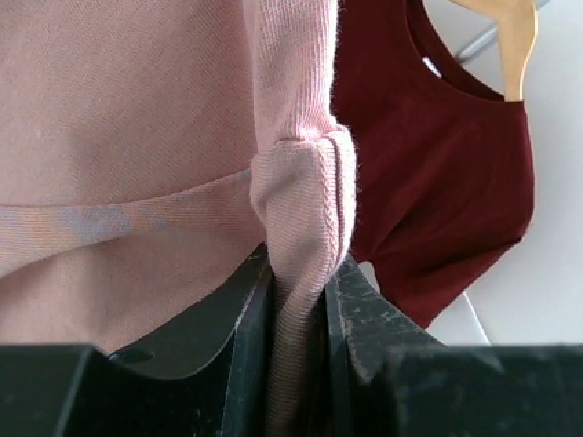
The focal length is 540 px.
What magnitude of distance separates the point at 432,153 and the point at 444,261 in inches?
5.75

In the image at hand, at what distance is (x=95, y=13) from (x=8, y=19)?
0.102ft

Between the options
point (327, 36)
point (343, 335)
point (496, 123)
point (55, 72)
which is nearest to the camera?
point (343, 335)

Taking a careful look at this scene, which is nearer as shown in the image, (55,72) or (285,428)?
(285,428)

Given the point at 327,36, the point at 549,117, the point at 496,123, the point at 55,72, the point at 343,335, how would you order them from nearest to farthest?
1. the point at 343,335
2. the point at 327,36
3. the point at 55,72
4. the point at 496,123
5. the point at 549,117

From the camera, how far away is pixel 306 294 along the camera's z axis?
0.106 meters

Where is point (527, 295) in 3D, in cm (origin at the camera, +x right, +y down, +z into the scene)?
(32.7, 10.7, 73.3)

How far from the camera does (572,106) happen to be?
0.679 metres

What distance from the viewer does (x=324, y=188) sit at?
0.340ft

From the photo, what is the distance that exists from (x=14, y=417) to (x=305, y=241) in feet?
0.249

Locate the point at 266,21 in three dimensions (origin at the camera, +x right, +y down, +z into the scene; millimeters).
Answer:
(-5, -39, 106)

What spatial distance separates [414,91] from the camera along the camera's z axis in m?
0.631

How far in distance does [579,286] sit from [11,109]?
2.335ft

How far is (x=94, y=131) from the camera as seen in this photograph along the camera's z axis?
16.0 centimetres

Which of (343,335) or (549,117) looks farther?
(549,117)

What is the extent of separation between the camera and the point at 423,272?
0.712 metres

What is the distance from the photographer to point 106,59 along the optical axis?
155 millimetres

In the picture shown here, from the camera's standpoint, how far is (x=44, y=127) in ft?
0.543

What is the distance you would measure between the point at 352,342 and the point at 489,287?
742 millimetres

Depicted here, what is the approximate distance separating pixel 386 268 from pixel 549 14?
404mm

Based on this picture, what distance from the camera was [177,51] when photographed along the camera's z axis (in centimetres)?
14.9

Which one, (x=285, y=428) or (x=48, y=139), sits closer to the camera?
(x=285, y=428)

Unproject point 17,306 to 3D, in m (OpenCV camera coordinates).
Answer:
(-0.094, 0.030, 0.190)
